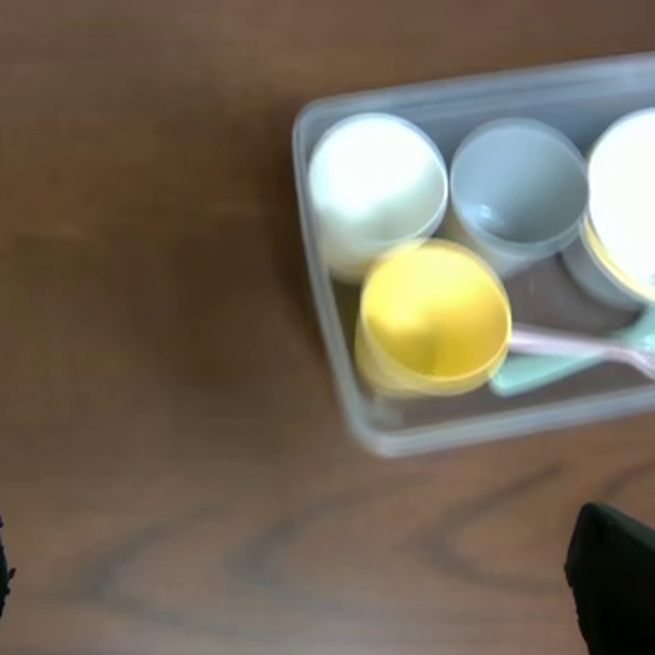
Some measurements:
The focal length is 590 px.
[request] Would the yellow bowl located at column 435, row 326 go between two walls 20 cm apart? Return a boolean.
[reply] true
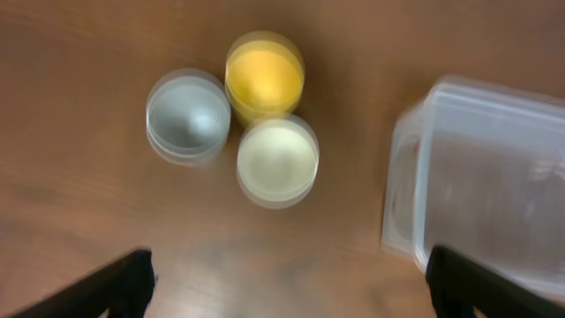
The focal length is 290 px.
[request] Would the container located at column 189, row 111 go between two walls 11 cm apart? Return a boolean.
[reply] true
